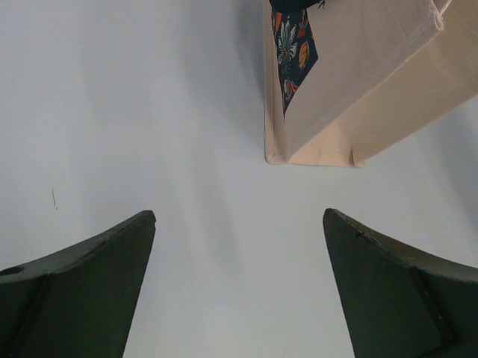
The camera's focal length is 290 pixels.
What is the remaining forward travel for the fingers to reach the beige canvas bag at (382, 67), in metres? No need to be exact. About 0.11 m.
what sideways move puts the gripper in line with the beige canvas bag, in metres? No need to be exact. 0.10 m to the right.
